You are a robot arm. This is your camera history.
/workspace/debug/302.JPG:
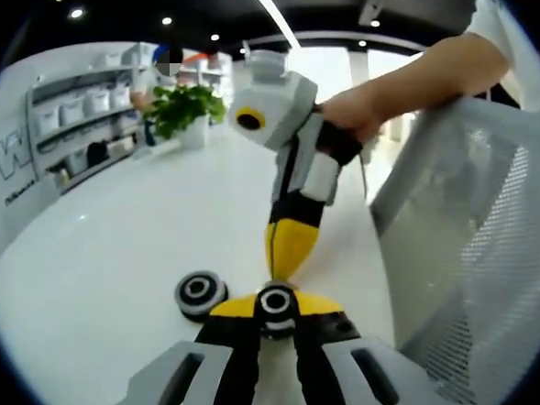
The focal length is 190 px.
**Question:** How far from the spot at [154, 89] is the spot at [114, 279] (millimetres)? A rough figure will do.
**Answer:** 745 millimetres or so.

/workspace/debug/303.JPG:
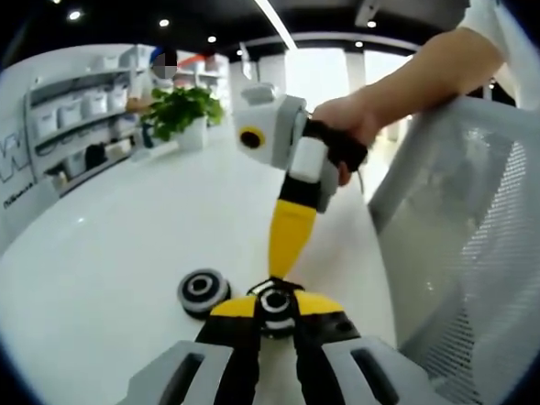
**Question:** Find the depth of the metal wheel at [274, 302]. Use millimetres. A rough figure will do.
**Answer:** I'd say 121 millimetres.

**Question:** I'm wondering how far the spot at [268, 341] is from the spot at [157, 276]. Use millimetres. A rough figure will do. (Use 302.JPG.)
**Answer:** About 131 millimetres, straight-line.

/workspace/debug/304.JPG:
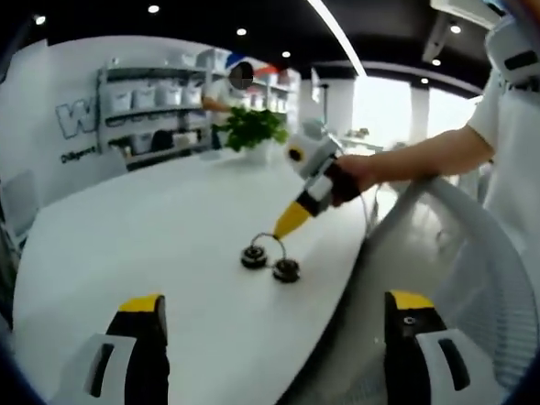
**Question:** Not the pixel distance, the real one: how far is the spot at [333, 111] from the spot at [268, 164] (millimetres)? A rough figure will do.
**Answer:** 4858 millimetres

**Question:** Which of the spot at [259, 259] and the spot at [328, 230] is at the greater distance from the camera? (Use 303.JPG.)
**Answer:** The spot at [328, 230] is further.

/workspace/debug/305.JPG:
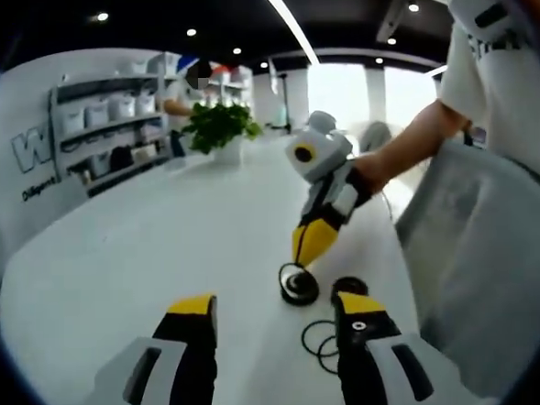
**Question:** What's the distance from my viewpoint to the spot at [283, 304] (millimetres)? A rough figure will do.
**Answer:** The depth is 197 millimetres.

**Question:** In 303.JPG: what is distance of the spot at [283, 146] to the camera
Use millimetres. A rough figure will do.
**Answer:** Estimated at 188 millimetres.

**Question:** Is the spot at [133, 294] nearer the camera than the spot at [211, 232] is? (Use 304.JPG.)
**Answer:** Yes.

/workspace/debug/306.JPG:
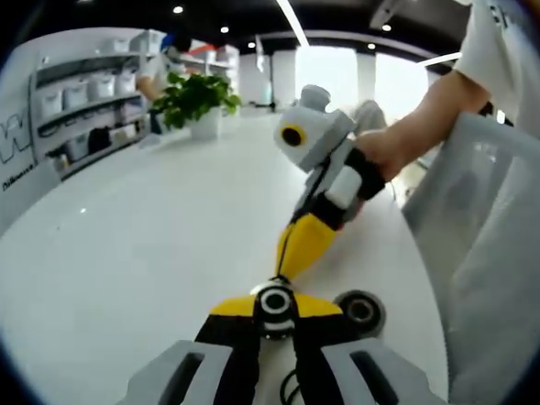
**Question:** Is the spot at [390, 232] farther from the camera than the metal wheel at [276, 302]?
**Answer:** Yes.

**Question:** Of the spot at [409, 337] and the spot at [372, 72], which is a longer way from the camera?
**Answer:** The spot at [372, 72] is further away.

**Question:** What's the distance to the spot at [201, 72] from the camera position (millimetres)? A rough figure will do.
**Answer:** 2882 millimetres from the camera.

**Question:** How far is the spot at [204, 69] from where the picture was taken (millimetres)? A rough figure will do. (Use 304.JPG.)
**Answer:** Estimated at 2050 millimetres.

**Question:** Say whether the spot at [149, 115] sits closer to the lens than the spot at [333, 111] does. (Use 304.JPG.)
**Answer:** Yes.

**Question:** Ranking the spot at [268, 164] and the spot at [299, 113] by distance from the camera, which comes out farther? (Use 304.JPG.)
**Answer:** That would be the spot at [299, 113].

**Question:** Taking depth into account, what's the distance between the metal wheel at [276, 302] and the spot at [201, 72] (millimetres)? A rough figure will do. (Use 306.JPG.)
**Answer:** The distance is about 3933 millimetres.

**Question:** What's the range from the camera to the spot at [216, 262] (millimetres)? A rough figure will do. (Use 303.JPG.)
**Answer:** Roughly 185 millimetres.

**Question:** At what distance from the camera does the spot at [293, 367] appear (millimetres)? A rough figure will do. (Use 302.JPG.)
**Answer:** That's 90 millimetres.

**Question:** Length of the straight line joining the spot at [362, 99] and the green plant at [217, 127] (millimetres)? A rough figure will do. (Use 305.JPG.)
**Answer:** It's about 4848 millimetres.

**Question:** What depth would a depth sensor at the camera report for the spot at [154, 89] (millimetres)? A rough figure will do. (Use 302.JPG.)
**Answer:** 583 millimetres.

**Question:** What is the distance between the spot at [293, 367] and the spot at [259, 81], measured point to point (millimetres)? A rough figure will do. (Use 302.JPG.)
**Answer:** 217 millimetres

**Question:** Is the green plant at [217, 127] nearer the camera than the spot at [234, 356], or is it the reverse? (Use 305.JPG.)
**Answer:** The spot at [234, 356], it seems.

